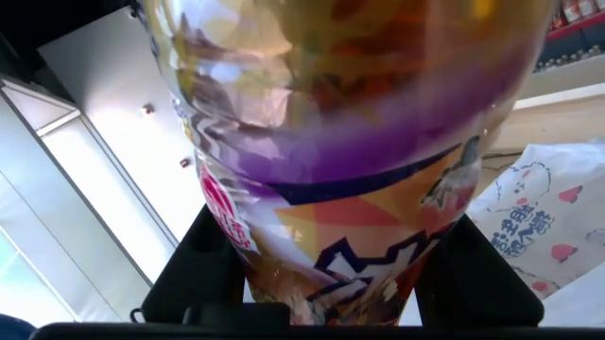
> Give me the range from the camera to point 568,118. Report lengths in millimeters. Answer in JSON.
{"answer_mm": 605}
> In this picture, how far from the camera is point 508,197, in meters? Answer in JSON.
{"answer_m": 0.461}
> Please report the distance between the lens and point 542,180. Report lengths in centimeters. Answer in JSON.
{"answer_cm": 43.7}
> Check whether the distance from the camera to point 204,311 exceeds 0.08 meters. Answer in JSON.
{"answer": false}
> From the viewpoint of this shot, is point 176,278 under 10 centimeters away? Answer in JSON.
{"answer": true}
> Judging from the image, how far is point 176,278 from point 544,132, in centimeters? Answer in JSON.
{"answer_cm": 82.9}
